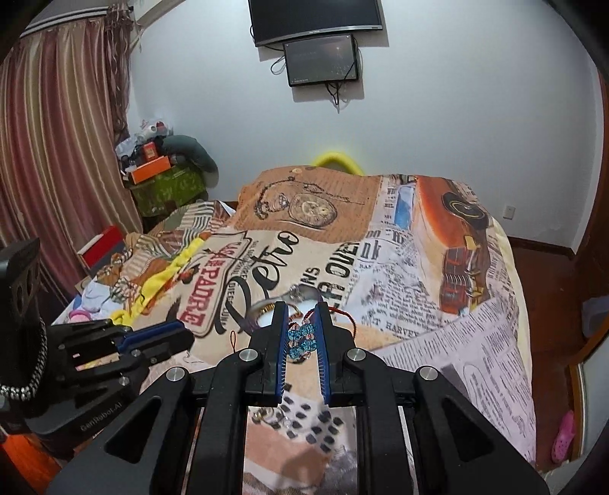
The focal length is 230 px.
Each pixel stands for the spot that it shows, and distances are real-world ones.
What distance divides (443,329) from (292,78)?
1.342 metres

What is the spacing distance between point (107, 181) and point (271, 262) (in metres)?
1.753

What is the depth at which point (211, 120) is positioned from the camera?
1423 millimetres

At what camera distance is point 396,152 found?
118.8 centimetres

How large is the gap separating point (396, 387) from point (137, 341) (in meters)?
0.166

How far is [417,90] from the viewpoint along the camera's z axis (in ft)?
3.011

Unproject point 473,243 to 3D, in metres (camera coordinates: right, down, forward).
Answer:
(0.415, -0.019, 0.440)

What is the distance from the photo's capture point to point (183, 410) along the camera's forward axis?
0.178ft

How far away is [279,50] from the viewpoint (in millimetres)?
1007

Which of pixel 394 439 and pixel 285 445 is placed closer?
pixel 394 439

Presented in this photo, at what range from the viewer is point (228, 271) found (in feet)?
1.315

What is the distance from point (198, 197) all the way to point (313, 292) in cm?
169.5

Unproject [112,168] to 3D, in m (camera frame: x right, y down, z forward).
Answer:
(-1.425, -0.641, 1.316)

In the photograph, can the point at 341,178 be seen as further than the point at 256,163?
No

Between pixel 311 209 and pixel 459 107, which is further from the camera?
pixel 459 107

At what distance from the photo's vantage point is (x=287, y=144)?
4.538ft

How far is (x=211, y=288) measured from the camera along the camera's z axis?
1.254 feet

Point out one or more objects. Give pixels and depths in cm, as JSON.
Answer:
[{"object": "monitor", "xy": [324, 61], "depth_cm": 93.5}, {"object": "tin", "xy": [263, 308], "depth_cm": 31.9}]
